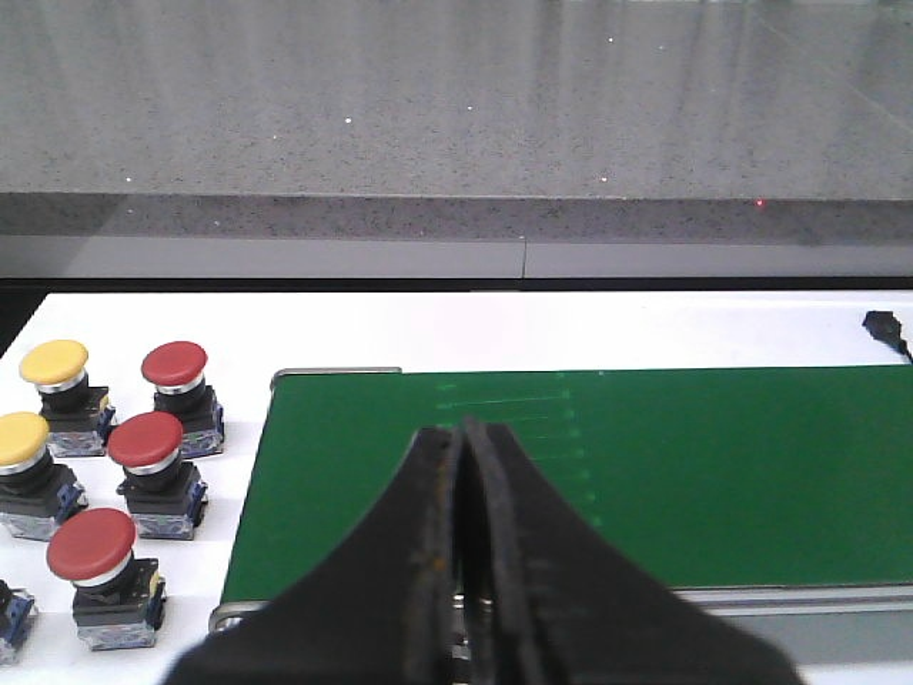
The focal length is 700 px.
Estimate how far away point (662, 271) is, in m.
0.625
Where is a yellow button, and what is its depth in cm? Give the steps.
Position in the image: (54, 363)
Endpoints: (22, 362), (84, 362)
Span in pixels = 84 - 22 = 62 px
Real span ~ 3.6 cm
Distance = focal length * real span / span in pixels = 700 * 3.6 / 62 = 40.6 cm
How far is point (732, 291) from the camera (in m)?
0.633
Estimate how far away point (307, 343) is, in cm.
56.5
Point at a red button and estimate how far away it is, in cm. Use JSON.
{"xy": [96, 538], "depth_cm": 33.4}
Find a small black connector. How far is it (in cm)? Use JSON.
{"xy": [882, 324], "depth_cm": 58.4}
